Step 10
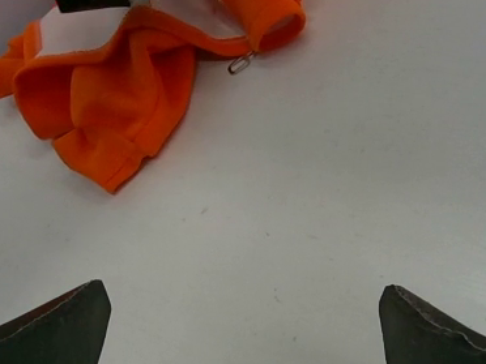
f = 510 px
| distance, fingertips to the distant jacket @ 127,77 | 383 mm |
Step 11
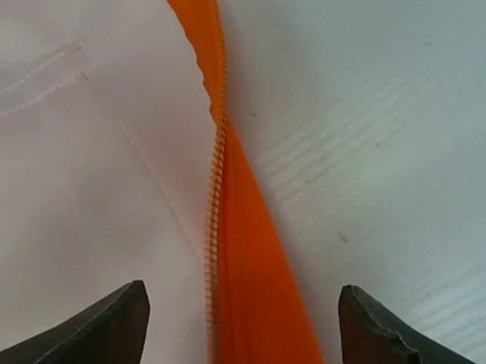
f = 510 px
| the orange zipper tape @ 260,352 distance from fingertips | 30 mm |
